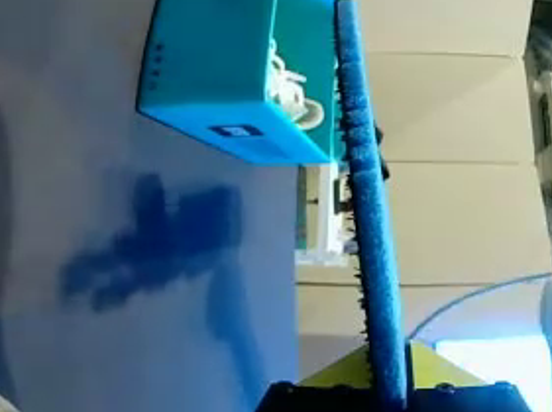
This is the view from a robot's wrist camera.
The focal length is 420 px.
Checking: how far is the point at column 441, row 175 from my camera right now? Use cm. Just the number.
234.6
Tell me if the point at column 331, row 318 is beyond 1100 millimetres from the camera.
Yes
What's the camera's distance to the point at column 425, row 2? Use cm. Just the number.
231.1
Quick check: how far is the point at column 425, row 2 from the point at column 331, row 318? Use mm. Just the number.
2035
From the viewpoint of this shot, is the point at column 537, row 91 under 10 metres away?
Yes
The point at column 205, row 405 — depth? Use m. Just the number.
0.525
